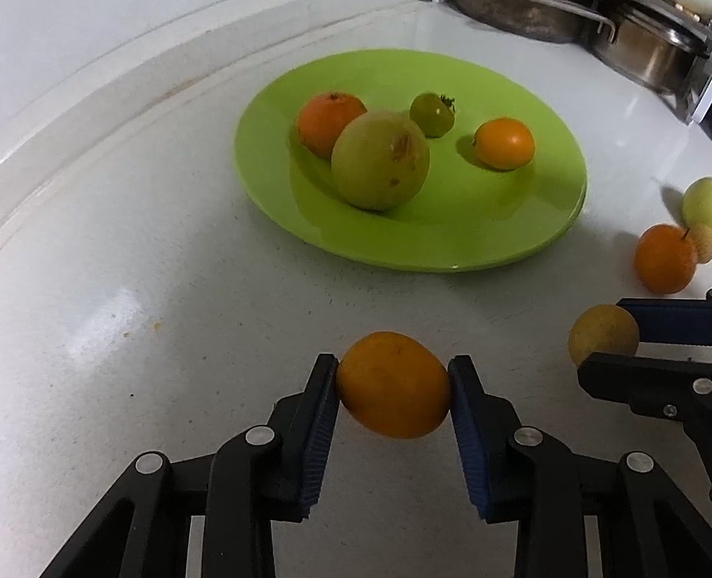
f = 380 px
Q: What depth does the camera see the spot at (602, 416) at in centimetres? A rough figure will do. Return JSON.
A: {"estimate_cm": 14}
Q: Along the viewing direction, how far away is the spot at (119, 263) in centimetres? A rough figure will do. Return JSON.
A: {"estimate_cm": 18}
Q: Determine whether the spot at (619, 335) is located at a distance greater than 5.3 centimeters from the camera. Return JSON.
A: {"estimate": true}
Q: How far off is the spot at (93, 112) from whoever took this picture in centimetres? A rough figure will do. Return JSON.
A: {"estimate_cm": 22}
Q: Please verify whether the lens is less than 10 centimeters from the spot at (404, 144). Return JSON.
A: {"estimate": false}
